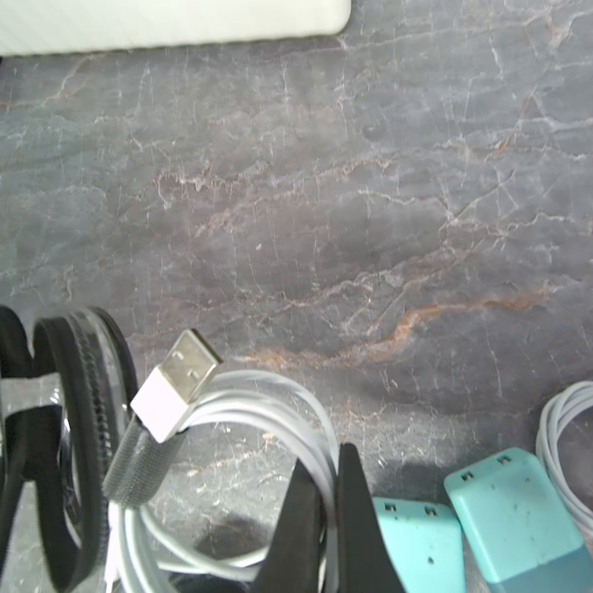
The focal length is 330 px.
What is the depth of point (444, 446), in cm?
16.8
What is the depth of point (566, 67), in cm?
20.4
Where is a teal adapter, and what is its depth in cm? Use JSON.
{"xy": [524, 536], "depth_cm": 13.3}
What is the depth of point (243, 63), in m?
0.246
